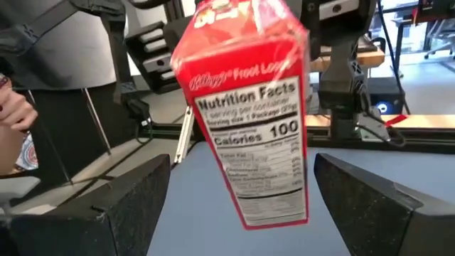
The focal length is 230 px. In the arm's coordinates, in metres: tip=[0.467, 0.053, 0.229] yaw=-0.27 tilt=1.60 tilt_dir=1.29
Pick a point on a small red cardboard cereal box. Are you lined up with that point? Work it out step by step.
Small red cardboard cereal box: pixel (239, 60)
Going straight down, the gripper lands at: (249, 177)
Gap right in the image ≈ 0.001 m
Gap up in the image ≈ -0.022 m (measured in the arm's xy plane; from this camera angle, the point appears above the landing spot)
Image right, in the arm's axes = (cos(yaw), sin(yaw)) = (cos(-0.27), sin(-0.27)) = (0.964, -0.267)
Image up, in the arm's axes = (-sin(yaw), cos(yaw)) = (0.267, 0.964)
Move = gap right × image right + gap up × image up = 0.001 × (0.964, -0.267) + (-0.022) × (0.267, 0.964) = (-0.005, -0.021) m
Goal = tip + move = (0.467, 0.053) + (-0.005, -0.021) = (0.462, 0.032) m
Length of the move = √((-0.005)² + (-0.021)²) = 0.022 m
Lined up (within 0.02 m)? 0.022 ≥ 0.02, so no
